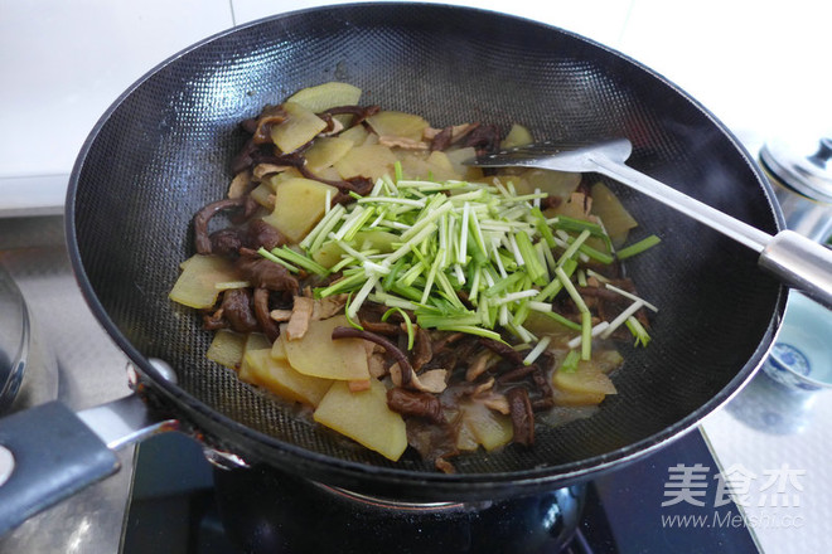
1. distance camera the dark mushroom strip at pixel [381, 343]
approx. 14.1 inches
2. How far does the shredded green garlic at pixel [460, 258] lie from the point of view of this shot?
approx. 15.4 inches
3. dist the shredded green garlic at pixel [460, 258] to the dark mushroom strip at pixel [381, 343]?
approx. 2.3 inches
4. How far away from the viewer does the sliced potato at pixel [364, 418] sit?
approx. 13.4 inches
